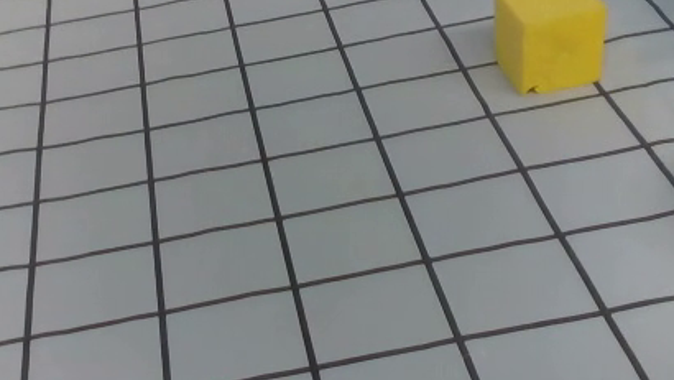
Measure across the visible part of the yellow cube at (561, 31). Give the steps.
Physical size ≈ 4.9 cm
Edge pixels: (495, 36), (606, 29)
Size in pixels = √((606 - 495)² + (36 - 29)²) = 111 px
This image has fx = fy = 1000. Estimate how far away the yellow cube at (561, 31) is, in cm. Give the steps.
Distance = focal length × physical size / size in pixels = 1000 × 4.9 / 111 = 44.1 cm
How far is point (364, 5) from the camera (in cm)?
52.4
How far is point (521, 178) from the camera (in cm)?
39.4
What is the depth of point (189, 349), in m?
0.343
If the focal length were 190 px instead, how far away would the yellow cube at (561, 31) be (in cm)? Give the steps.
Distance = focal length × physical size / size in pixels = 190 × 4.9 / 111 = 8.4 cm
